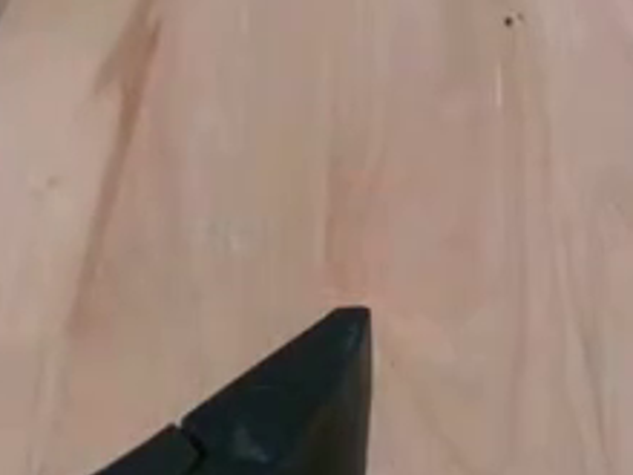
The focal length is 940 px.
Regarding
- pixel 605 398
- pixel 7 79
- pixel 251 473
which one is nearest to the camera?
pixel 251 473

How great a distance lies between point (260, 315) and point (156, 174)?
51mm

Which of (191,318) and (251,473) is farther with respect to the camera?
(191,318)

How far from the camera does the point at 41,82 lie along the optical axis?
9.61 inches

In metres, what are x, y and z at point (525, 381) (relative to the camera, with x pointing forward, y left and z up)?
(0.156, -0.036, -0.024)

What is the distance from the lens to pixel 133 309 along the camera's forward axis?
0.608 ft

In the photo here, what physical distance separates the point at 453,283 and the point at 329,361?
0.087 m

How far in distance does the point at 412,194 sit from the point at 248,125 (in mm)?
47

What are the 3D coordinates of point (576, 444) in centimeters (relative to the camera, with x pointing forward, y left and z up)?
(14.5, -4.1, -3.3)

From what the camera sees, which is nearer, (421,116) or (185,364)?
(185,364)

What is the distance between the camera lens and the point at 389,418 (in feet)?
0.512

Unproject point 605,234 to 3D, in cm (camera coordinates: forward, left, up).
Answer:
(17.4, -5.6, 0.0)

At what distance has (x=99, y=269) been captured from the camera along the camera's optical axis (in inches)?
7.67

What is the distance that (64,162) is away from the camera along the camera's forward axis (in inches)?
8.71

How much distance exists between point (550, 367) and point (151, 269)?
82 mm

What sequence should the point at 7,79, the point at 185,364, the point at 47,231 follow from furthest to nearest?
1. the point at 7,79
2. the point at 47,231
3. the point at 185,364

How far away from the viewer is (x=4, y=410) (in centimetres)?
17.5

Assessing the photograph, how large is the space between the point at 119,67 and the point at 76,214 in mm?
51

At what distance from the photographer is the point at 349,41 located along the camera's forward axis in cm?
23.1

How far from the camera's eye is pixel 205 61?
237 mm

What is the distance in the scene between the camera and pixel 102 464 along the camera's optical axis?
0.162m

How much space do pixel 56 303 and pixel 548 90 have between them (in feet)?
0.371

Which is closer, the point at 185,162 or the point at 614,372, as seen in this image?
the point at 614,372
